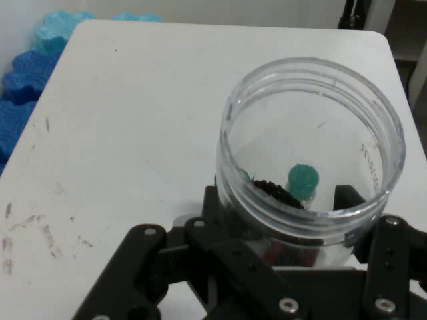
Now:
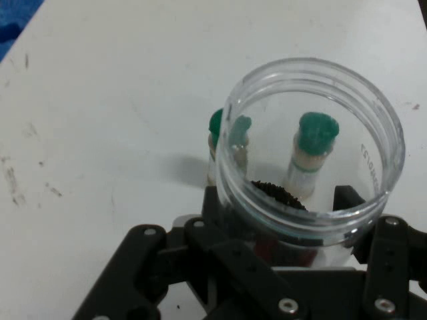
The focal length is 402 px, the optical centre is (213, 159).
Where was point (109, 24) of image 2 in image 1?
[116, 84]
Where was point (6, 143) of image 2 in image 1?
[39, 202]
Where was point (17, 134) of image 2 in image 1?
[47, 193]
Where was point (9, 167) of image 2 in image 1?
[45, 224]
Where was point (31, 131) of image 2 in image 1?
[59, 189]
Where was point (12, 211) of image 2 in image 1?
[52, 264]
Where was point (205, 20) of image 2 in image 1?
[200, 73]
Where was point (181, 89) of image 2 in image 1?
[185, 139]
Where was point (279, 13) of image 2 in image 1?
[264, 60]
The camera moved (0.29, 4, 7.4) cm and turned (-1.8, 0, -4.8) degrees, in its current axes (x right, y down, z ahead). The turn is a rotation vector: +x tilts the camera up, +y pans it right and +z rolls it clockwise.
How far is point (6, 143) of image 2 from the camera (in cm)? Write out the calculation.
Match in image 1: (39, 202)
Lens distortion: small
With the camera's turn undone = (39, 202) rotated by (1.8, 0, 4.8) degrees = (37, 175)
Disparity in y = 175 - 143 = 32 px
Pixels from centre = 175 - 159 = 16 px
Depth = (focal length * move down - pixels from centre * move ahead) / disparity = (402 * 4 - 16 * 7.4) / 32 = (1608 - 118.4) / 32 = 1489.6 / 32 = 46.5 cm
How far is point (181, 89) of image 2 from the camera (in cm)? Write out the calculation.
Match in image 1: (185, 139)
Lens distortion: small
With the camera's turn undone = (185, 139) rotated by (1.8, 0, 4.8) degrees = (187, 124)
Disparity in y = 124 - 89 = 35 px
Pixels from centre = 124 - 159 = -35 px
Depth = (focal length * move down - pixels from centre * move ahead) / disparity = (402 * 4 - (-35) * 7.4) / 35 = (1608 - (-259)) / 35 = 1867 / 35 = 53.3 cm
